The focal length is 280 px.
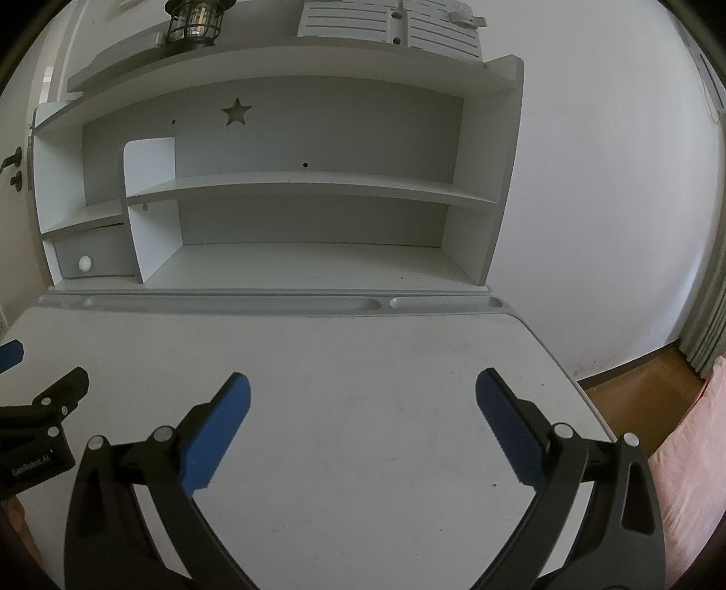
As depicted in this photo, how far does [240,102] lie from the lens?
0.361 m

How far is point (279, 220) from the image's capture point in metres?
0.480

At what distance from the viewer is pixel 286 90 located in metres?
0.367

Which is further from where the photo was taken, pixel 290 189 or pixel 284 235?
pixel 284 235

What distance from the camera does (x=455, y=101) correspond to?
414 mm

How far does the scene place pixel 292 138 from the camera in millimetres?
412

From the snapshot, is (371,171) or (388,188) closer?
(388,188)

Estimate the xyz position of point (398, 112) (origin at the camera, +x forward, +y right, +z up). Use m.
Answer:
(0.416, 0.060, 0.341)

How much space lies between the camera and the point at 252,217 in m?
0.467

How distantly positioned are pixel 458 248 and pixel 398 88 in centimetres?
32.1

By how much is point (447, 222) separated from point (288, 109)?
370 mm

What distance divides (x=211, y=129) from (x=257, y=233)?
0.743 ft

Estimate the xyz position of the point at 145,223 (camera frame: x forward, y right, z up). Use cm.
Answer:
(33.2, -35.2, 12.5)

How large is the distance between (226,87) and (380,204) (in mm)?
375

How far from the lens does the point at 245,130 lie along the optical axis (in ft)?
1.273

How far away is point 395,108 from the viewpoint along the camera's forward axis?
41.2cm

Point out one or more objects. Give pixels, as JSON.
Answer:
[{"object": "lantern", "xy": [193, 22]}, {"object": "pencil groove", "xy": [231, 302]}]
